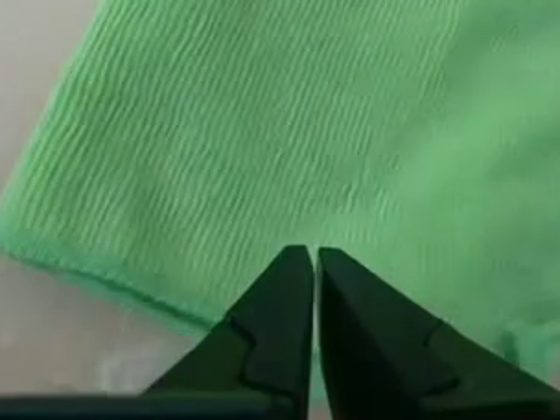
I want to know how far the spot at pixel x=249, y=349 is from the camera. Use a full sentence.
The estimated depth of the spot at pixel x=249, y=349 from the camera is 6.9 centimetres.
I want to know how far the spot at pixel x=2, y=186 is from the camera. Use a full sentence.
The estimated depth of the spot at pixel x=2, y=186 from the camera is 13.7 centimetres.
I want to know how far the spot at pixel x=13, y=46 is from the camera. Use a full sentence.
The estimated depth of the spot at pixel x=13, y=46 from the camera is 14.0 centimetres.
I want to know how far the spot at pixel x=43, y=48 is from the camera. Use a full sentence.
The estimated depth of the spot at pixel x=43, y=48 from the camera is 14.2 centimetres.
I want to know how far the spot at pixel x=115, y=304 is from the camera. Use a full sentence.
The estimated depth of the spot at pixel x=115, y=304 from the camera is 14.0 centimetres.
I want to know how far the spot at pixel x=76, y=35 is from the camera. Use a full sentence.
The estimated depth of the spot at pixel x=76, y=35 from the camera is 14.4 centimetres.
